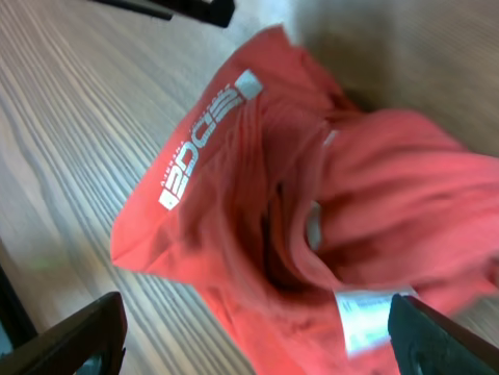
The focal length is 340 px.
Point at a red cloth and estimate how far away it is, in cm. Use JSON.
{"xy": [430, 208], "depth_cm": 14.7}
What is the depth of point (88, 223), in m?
0.311
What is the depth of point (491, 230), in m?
0.138
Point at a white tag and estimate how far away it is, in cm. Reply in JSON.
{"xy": [364, 305], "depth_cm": 14.6}
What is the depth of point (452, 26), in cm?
20.2
